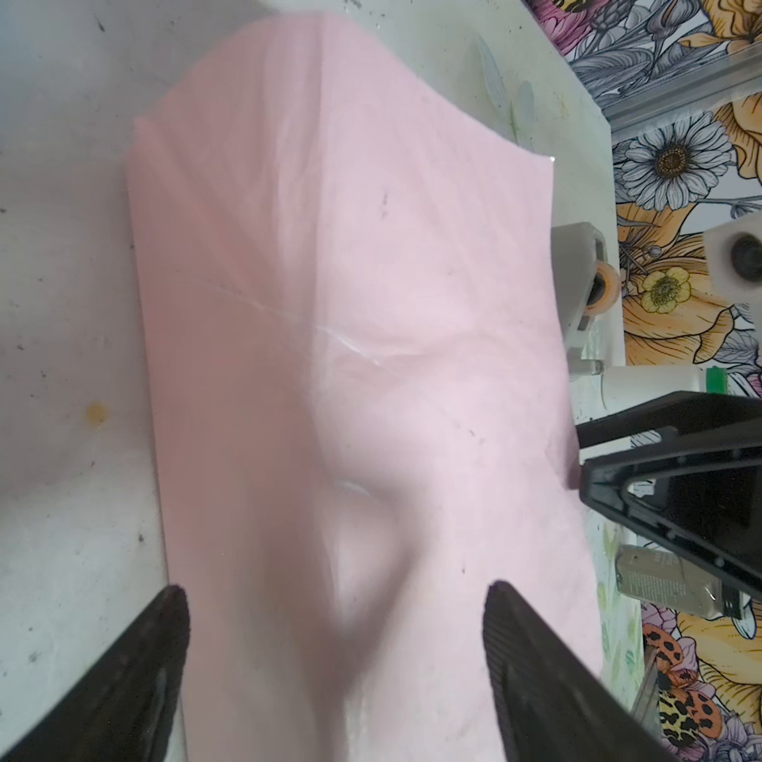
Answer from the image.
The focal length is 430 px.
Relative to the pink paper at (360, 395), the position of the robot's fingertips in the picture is lower.
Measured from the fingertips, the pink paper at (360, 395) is 4.6 cm away.
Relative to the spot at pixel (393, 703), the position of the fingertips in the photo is higher.
